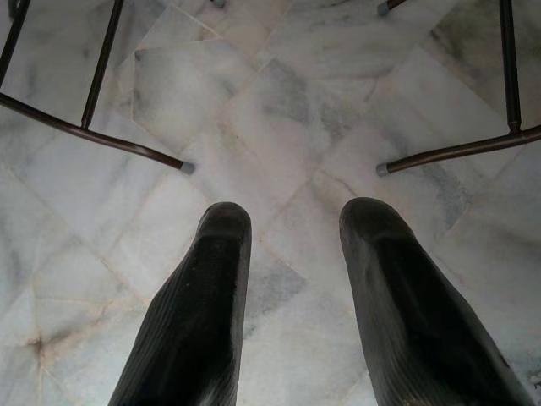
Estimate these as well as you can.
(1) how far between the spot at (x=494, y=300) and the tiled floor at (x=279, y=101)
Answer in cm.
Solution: 59.5 cm
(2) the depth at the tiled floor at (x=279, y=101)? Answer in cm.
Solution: 82.1 cm
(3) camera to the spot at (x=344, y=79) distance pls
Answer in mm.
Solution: 818 mm
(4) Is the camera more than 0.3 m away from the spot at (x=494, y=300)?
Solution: yes
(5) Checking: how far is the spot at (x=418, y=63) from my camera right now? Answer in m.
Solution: 0.818 m
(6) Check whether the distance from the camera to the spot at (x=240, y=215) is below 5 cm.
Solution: no
